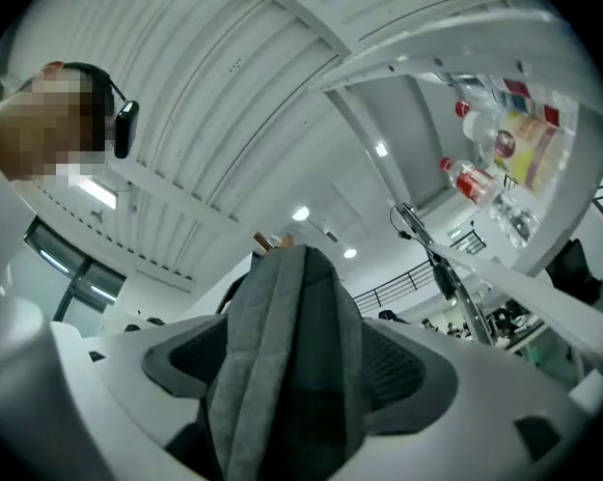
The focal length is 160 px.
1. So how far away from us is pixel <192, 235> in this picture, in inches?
73.5 inches.
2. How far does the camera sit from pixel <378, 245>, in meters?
5.831 meters.
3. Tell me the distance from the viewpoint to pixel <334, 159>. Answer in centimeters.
117.8 centimeters.
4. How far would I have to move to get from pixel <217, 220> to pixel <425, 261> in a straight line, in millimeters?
6159 millimeters.
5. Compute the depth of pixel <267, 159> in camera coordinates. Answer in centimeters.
134.6 centimeters.
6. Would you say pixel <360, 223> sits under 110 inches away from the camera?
No.
